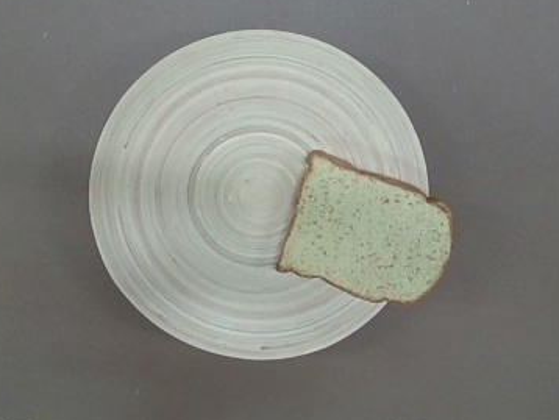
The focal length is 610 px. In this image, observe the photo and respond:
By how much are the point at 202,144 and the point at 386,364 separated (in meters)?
0.295

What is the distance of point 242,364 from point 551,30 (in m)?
0.431

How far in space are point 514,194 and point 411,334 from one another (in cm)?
17.2

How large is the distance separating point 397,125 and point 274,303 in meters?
0.202

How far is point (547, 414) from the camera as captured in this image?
649 millimetres

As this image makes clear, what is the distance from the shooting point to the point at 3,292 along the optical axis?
1.920 feet

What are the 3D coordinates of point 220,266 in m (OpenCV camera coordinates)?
(-0.056, 0.054, 0.577)

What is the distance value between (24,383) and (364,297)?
0.360 metres

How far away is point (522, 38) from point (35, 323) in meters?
0.536

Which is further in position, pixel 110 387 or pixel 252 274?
pixel 110 387

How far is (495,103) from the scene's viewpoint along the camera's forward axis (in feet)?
1.839

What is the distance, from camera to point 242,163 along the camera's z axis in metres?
0.557

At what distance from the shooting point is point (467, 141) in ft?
1.868

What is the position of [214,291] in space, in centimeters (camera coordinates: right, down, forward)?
(-6.2, 7.8, 57.7)

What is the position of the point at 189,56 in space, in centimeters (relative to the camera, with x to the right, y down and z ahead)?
(-7.5, -12.8, 50.3)

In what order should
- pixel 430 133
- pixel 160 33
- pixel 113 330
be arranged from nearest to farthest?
1. pixel 160 33
2. pixel 430 133
3. pixel 113 330

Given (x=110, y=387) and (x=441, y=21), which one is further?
(x=110, y=387)

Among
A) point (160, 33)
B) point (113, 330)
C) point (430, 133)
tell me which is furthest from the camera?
point (113, 330)

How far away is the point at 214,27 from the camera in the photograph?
1.749 ft

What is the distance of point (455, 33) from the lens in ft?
1.781

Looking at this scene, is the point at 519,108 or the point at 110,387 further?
the point at 110,387

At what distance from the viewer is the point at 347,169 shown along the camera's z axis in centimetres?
53.4

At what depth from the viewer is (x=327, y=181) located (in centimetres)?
53.9
